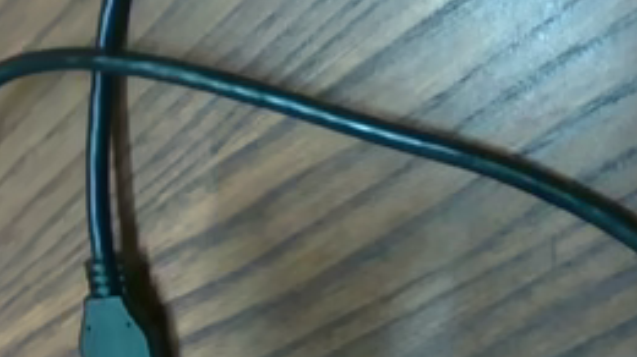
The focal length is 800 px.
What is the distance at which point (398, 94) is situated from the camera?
0.143 metres

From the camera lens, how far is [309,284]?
157mm

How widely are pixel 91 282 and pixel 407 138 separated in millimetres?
74

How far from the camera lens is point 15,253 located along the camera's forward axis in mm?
185

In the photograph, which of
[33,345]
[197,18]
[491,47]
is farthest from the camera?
[33,345]

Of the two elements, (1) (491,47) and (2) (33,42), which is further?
(2) (33,42)

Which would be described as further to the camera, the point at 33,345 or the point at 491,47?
the point at 33,345

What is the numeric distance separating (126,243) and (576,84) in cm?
9.8

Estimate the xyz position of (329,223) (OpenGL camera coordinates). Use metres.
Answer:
(0.002, -0.008, -0.153)

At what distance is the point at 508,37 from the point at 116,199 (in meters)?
0.089

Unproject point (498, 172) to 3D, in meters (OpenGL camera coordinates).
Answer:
(0.030, 0.001, -0.136)

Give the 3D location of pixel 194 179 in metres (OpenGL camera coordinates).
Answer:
(-0.025, 0.000, -0.163)

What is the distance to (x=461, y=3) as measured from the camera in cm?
13.5

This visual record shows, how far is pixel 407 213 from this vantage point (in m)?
0.146

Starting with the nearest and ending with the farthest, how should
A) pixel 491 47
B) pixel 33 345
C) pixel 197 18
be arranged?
pixel 491 47 < pixel 197 18 < pixel 33 345

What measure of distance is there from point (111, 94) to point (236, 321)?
54mm

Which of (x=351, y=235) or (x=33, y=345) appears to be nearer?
(x=351, y=235)

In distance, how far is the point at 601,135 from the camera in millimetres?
131

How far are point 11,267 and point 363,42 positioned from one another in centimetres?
10.1

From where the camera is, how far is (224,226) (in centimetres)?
16.2

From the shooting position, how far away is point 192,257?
16.6 centimetres

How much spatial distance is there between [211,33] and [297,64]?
19 mm

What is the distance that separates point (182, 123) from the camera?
6.34 inches
